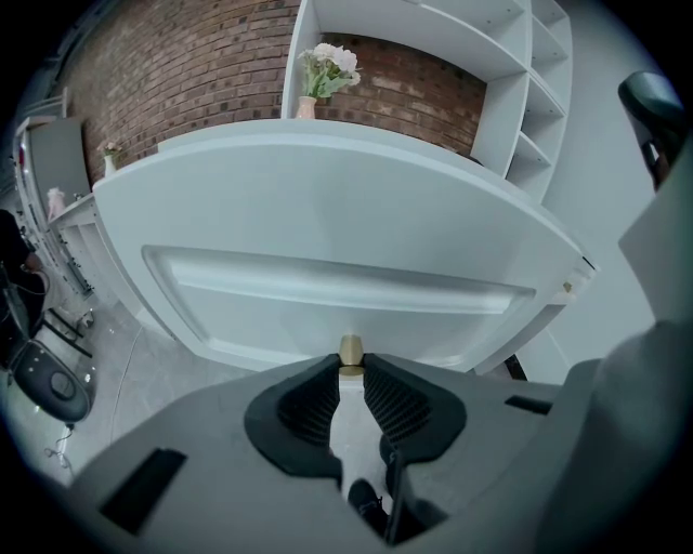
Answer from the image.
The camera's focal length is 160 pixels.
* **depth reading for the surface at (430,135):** 54.6 cm
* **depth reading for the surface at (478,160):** 47.7 cm
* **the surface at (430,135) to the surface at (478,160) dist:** 23.4 cm
